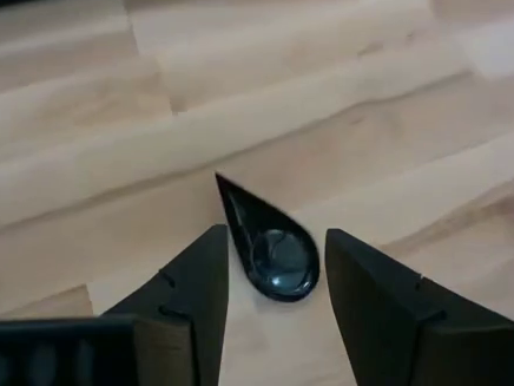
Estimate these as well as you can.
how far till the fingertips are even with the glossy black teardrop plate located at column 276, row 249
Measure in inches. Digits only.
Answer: 4.6
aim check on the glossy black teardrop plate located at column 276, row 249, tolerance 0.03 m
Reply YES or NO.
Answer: NO
